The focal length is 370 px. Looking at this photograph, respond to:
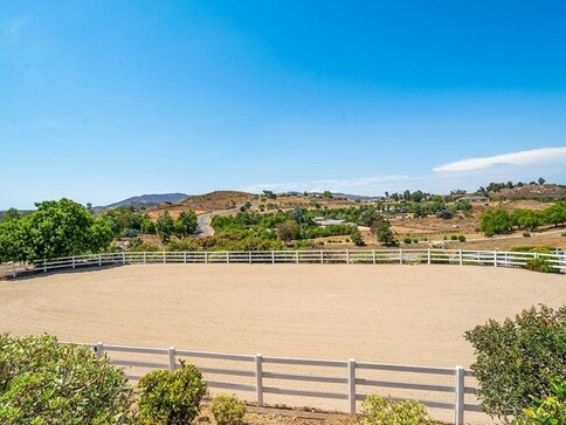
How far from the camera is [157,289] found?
17.0 metres

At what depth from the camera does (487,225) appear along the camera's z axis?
64323 mm

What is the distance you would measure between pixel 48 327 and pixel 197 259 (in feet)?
49.8

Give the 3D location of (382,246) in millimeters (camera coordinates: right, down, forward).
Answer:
(13237, 4661, 50187)

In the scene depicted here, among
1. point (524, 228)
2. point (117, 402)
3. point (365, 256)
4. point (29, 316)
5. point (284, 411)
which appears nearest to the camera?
point (117, 402)

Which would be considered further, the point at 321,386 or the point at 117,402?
the point at 321,386

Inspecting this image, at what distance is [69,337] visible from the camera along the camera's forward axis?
1018 centimetres

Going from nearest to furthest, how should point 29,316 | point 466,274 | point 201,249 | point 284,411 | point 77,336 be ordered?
point 284,411, point 77,336, point 29,316, point 466,274, point 201,249

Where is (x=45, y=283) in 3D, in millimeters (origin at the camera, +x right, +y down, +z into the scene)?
(-12829, 3879, 19053)

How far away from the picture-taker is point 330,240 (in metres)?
59.3

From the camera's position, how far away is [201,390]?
15.9 feet

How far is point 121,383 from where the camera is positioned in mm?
3331

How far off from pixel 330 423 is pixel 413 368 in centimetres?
158

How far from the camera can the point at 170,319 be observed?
471 inches

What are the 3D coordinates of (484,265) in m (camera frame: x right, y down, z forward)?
(11.74, 3.14, 22.32)

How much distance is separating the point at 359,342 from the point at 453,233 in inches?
2558

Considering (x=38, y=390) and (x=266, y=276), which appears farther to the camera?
(x=266, y=276)

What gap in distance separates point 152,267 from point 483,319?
66.0 ft

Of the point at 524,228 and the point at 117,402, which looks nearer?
the point at 117,402

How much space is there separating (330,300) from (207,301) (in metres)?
4.78

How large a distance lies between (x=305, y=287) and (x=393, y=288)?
3.77 m

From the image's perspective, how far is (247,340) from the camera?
31.8ft

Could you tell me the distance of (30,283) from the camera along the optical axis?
19200 millimetres
